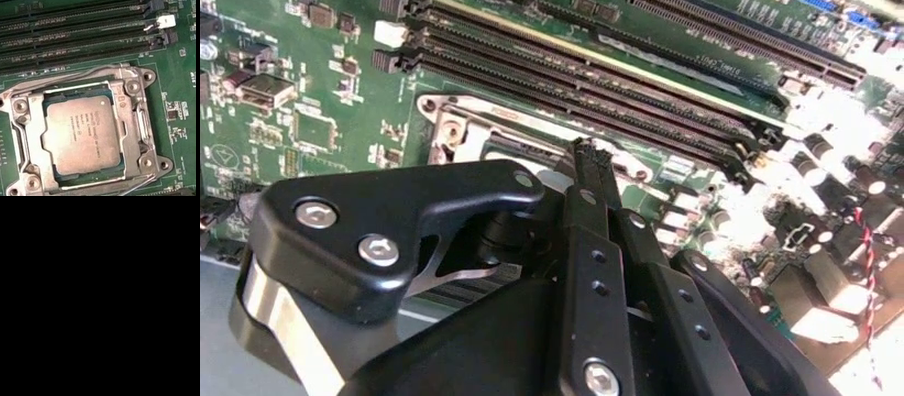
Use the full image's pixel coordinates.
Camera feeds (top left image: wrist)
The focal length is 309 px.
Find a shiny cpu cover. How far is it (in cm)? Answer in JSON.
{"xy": [82, 135], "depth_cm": 18.3}
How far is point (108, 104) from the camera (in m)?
0.184
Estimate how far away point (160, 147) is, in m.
0.191
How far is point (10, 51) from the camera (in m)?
0.192
